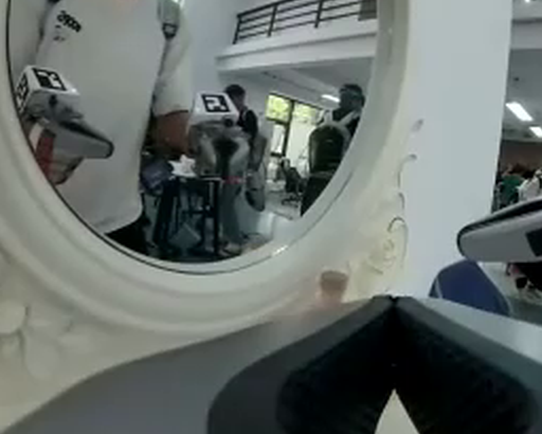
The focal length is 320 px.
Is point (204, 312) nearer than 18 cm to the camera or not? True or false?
False.
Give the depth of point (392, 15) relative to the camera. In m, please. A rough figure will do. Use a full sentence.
From the lens, point (392, 15) is about 0.39 m away.
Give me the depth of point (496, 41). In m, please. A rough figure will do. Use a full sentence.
Looking through the camera, point (496, 41) is about 0.73 m away.
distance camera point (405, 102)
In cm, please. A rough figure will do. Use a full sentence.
The distance from the camera to point (405, 102) is 43 cm.
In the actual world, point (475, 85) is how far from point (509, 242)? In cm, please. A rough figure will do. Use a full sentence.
From point (475, 85) to point (509, 242) it is 67 cm.
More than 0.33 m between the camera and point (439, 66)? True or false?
True.
